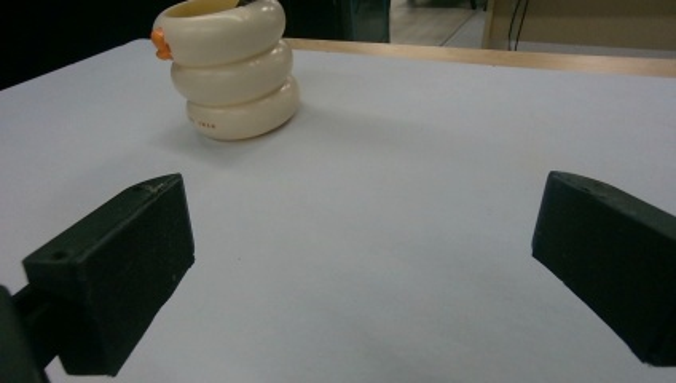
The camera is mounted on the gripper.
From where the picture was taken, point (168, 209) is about 8.0 cm away.
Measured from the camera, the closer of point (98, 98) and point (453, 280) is point (453, 280).
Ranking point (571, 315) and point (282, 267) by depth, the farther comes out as point (282, 267).
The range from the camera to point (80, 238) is 6.1 cm.
